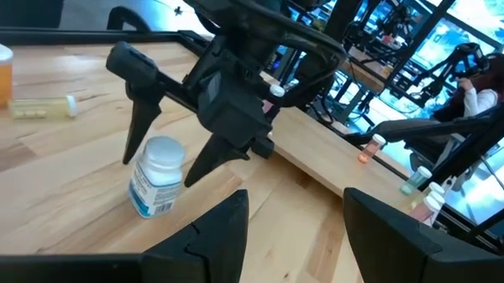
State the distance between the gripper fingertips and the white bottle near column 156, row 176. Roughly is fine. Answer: 20 cm
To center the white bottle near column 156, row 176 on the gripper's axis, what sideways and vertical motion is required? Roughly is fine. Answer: left 12 cm, then down 6 cm
